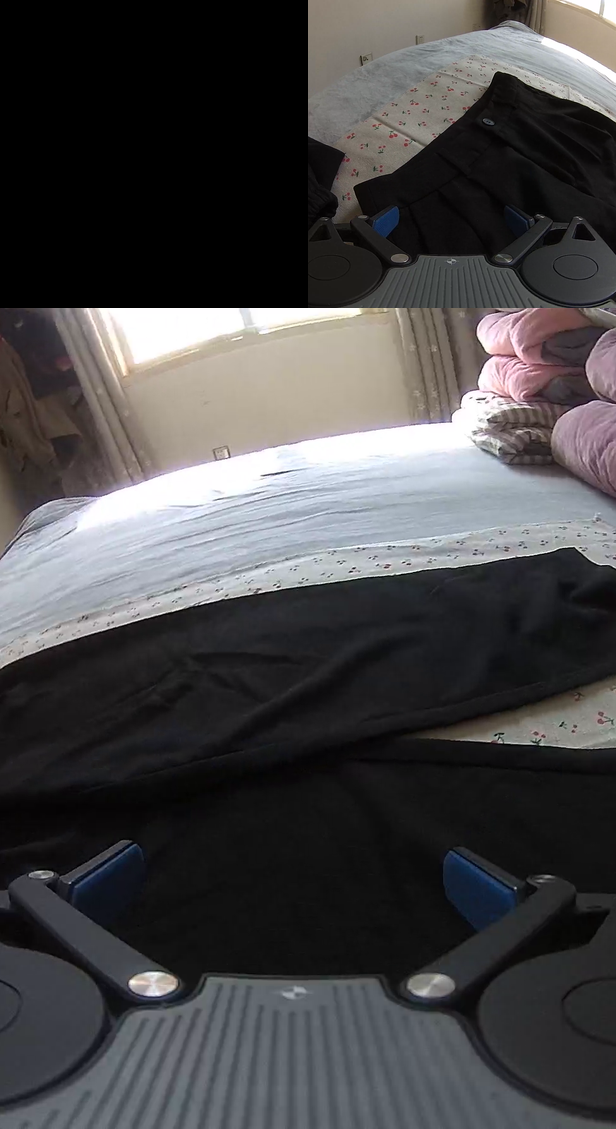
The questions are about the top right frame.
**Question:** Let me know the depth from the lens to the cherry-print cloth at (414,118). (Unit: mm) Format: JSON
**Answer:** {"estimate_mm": 260}

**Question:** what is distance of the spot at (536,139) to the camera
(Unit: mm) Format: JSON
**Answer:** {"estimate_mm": 236}

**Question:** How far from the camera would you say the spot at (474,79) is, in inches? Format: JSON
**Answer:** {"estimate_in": 13.8}

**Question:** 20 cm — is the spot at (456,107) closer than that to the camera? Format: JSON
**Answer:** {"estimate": false}

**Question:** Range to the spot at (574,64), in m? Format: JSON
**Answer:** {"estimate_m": 0.613}

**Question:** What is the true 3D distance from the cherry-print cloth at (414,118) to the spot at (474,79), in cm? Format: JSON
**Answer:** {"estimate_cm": 17.0}

